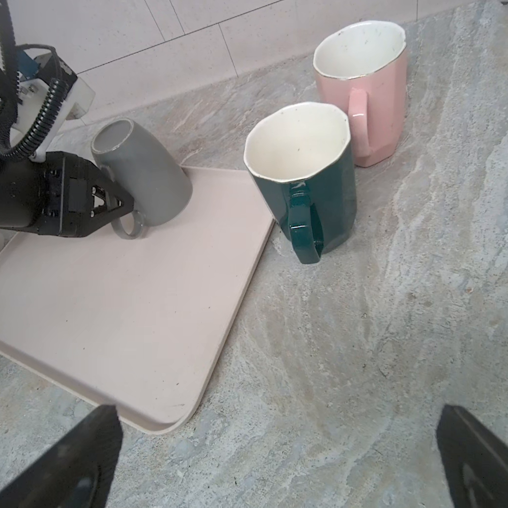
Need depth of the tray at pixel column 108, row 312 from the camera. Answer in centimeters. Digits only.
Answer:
36.0
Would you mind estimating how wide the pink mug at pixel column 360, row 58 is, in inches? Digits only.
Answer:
3.0
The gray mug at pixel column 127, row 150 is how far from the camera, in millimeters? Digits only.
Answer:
345
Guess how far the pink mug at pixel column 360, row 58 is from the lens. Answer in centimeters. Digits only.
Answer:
33.6
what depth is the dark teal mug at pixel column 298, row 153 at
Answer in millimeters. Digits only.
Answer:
303
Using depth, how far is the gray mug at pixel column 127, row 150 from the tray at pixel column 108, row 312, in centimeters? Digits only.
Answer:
16.4
